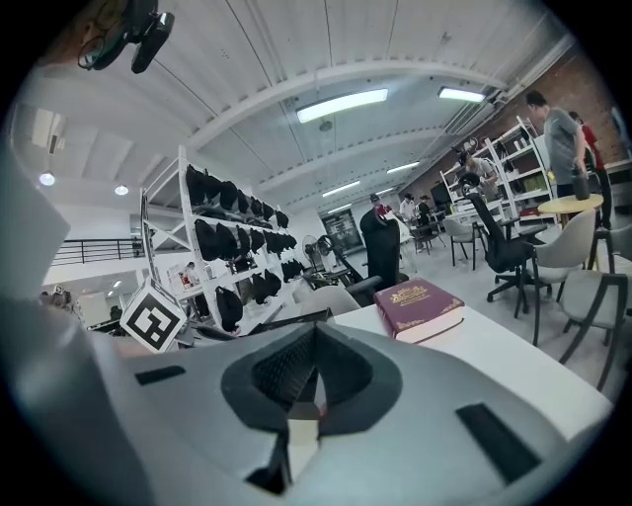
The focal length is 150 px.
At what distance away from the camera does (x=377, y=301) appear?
409mm

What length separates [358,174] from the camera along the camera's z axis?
13.665 feet

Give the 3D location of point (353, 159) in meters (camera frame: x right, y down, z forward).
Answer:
(0.906, -2.211, 3.263)

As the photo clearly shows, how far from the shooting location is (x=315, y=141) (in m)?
2.387

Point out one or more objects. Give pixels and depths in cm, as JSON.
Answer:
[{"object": "book", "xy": [418, 308], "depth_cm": 27.3}]

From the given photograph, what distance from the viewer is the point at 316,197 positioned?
435.0 centimetres

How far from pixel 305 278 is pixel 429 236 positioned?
118.58 inches

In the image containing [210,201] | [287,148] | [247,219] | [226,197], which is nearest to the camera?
[210,201]

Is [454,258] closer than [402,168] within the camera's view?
Yes

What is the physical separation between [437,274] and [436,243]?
202.9 centimetres

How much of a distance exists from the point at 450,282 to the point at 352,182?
3.714 m

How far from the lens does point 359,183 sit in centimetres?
419.4

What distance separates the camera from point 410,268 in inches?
99.45

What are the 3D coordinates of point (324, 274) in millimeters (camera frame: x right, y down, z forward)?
(135, 391, 2370)

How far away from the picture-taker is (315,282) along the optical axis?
2.216m

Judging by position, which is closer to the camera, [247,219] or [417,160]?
[247,219]

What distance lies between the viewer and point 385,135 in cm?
265.9

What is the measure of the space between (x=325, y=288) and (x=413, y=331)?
1.945 feet
